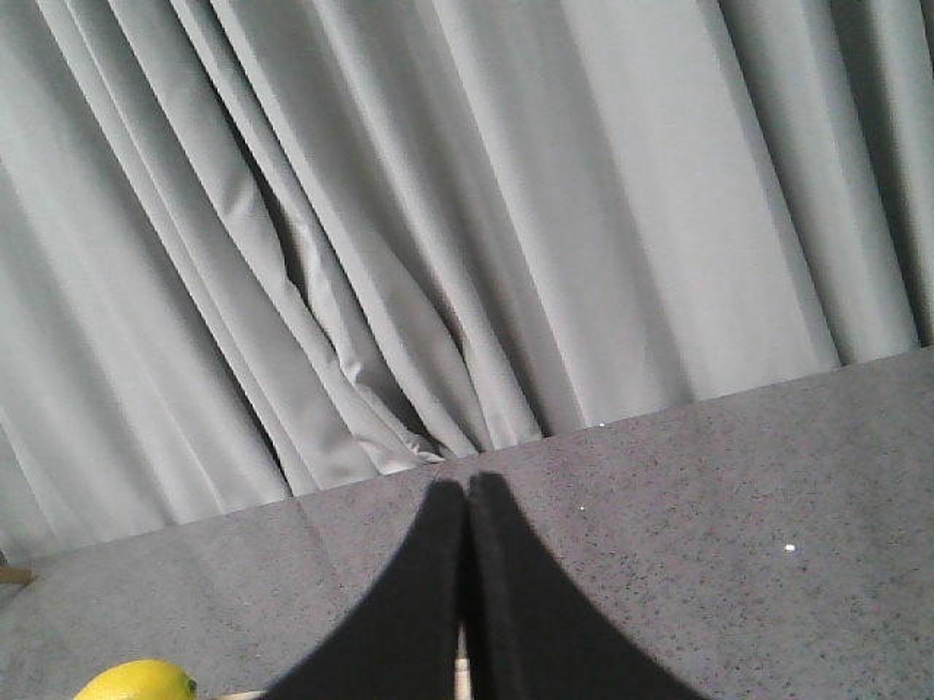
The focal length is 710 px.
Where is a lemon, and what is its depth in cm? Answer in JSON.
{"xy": [148, 678], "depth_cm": 47.7}
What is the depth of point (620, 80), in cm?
62.4
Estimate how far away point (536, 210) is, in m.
0.670
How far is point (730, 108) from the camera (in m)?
0.600
